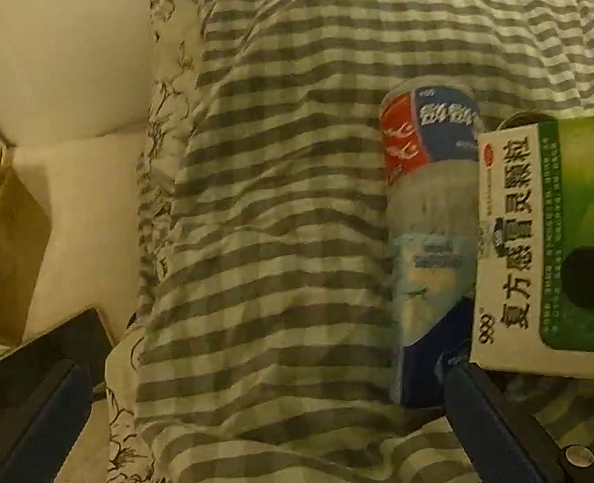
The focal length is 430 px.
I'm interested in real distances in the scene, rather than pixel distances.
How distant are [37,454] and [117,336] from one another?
1.003ft

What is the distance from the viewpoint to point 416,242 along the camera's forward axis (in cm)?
17.3

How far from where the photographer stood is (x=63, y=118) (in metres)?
0.466

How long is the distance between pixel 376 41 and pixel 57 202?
37.8 cm

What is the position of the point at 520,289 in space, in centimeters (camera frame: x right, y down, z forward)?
(7.7, 1.6, 13.3)

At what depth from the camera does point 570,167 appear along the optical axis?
0.403ft

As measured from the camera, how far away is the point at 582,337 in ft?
0.362

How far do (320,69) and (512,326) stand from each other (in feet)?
0.582

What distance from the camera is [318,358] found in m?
0.169

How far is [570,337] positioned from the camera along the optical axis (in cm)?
11.4

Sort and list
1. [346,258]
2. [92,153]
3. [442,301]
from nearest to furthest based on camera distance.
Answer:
[442,301]
[346,258]
[92,153]

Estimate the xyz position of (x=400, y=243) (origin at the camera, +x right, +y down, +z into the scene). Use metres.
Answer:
(0.044, 0.001, 0.179)

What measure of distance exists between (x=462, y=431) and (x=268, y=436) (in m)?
0.079

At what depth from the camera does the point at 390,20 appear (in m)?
0.247

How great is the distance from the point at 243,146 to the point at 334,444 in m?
0.168

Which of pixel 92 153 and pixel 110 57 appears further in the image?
pixel 92 153

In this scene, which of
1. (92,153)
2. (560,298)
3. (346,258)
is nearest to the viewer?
(560,298)

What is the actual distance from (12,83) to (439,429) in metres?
0.549

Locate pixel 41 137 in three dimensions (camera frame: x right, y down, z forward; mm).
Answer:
(-336, -139, 485)

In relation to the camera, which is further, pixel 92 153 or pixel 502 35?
pixel 92 153

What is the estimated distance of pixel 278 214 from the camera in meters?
0.213

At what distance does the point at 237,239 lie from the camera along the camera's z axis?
20.3cm

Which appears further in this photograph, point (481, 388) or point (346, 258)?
point (346, 258)
